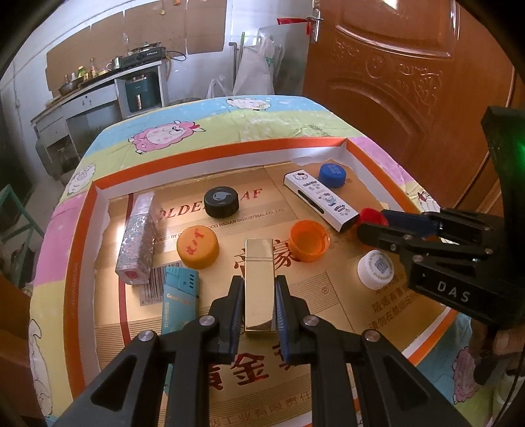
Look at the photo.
> Tell me the x, y and z of the orange-rimmed box lid as seen from the camera, in cm, with x forward, y left, z up.
(18.2, 4.9, 7.6)
